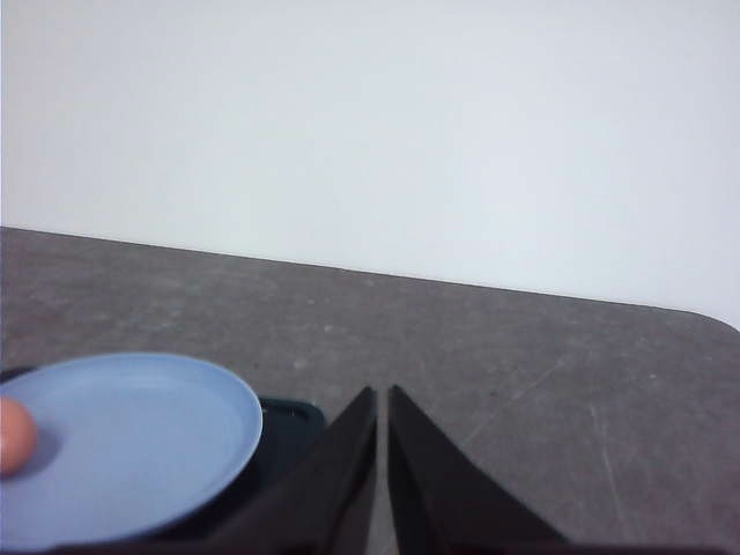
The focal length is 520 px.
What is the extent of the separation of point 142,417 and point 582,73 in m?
0.612

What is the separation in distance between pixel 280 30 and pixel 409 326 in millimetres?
397

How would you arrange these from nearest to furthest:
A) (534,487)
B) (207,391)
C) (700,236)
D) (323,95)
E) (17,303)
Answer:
(534,487) < (207,391) < (17,303) < (323,95) < (700,236)

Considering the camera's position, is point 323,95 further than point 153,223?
No

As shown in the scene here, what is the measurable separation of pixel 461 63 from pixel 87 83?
483 millimetres

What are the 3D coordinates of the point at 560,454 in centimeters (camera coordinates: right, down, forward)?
(14.5, 14.4, 42.3)

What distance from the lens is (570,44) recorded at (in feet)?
2.093

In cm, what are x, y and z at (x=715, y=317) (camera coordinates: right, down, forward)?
(48.6, 6.0, 76.2)

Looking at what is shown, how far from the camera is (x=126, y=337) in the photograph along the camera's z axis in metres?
0.512

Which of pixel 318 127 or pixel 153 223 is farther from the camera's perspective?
pixel 153 223

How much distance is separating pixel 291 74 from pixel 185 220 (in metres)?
0.253

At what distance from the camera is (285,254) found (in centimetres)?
75.6

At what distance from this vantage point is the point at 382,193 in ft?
2.355

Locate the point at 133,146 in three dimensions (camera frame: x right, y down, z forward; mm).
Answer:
(-332, -175, 709)

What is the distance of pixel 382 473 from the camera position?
0.111 meters

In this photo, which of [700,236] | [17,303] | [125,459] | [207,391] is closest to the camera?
[125,459]

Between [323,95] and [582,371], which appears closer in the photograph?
[582,371]

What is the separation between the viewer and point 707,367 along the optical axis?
0.604m

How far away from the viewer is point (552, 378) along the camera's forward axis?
1.756 ft

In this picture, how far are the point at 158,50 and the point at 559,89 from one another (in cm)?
50.5

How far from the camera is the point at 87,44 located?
664mm

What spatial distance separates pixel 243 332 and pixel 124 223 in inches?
12.94

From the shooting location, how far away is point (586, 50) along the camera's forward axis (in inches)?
25.17
